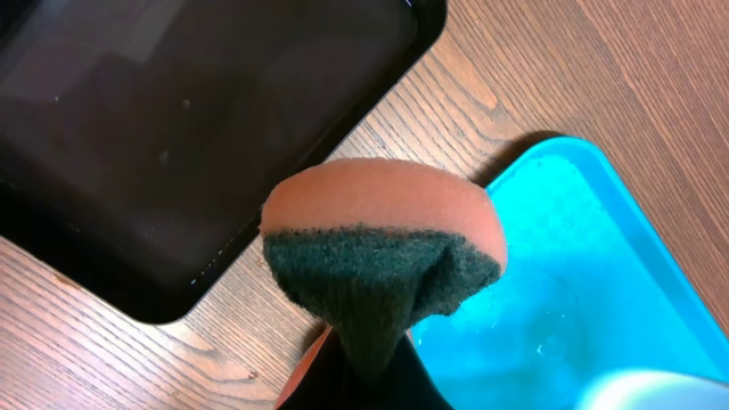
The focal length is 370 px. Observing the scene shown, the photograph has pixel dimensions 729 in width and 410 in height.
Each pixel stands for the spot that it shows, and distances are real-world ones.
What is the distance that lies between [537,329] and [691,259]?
160mm

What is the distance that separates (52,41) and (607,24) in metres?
0.370

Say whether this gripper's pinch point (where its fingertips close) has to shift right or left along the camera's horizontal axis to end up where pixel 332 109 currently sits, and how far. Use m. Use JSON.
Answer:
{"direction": "left", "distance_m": 0.021}

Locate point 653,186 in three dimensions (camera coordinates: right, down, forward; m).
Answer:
(0.244, -0.017, 0.310)

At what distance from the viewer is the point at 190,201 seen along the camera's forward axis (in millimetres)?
249

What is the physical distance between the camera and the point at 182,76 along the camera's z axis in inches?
9.09

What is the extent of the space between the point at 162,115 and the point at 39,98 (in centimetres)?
6.9

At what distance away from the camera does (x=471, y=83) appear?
26.5 cm

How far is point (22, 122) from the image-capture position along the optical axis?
0.223m

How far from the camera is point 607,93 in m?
0.284

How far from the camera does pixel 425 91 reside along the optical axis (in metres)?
0.261

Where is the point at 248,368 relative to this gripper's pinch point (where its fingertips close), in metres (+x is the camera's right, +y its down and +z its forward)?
(-0.091, 0.094, 0.194)

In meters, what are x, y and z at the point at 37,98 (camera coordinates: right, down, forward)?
(-0.198, -0.065, 0.221)

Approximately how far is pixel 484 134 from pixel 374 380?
0.240 meters

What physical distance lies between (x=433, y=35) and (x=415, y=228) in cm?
19.1

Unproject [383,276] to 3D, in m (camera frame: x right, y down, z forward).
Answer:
(0.003, 0.012, 0.063)

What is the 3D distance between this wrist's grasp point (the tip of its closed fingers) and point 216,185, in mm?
190

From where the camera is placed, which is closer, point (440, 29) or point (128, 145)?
point (440, 29)

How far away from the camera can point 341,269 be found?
6.3 centimetres

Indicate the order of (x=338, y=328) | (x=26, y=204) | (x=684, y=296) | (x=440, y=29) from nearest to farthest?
(x=338, y=328), (x=440, y=29), (x=26, y=204), (x=684, y=296)

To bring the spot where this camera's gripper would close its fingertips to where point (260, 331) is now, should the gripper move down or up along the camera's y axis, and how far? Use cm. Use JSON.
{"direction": "down", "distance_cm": 6.3}

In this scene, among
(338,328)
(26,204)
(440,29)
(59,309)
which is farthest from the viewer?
(59,309)

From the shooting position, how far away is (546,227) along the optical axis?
0.300 m

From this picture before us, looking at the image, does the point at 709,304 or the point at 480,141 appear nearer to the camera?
the point at 480,141

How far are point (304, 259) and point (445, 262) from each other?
2.5 cm

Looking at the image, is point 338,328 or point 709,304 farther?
point 709,304

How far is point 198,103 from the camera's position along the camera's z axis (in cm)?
23.6
